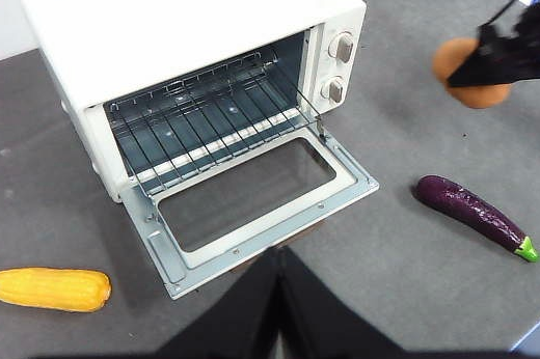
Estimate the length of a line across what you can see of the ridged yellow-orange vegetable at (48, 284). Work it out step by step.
Real size ≈ 4.2 cm
Edges: (47, 308), (49, 268)
Apparent size = √((49 - 47)² + (308 - 268)²) = 40 px
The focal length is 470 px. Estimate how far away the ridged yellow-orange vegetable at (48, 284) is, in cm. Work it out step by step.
Depth = focal length · real size / apparent size = 470 · 4.2 / 40 = 49.4 cm
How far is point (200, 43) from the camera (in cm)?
51.5
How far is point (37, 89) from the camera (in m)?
0.75
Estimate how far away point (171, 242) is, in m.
0.55
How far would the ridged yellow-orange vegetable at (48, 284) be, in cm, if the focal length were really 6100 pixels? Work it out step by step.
Depth = focal length · real size / apparent size = 6100 · 4.2 / 40 = 640.5 cm
